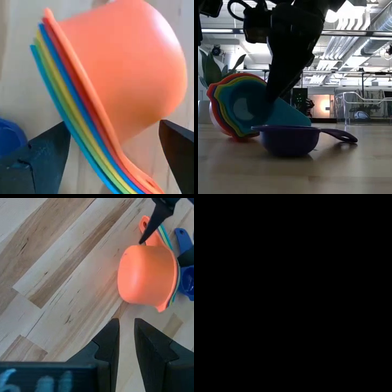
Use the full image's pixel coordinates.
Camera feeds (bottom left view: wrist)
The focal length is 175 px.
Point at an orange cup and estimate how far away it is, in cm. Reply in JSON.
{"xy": [146, 273], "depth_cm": 20.8}
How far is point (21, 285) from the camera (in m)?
0.221
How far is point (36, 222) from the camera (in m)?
0.228
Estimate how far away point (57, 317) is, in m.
0.238
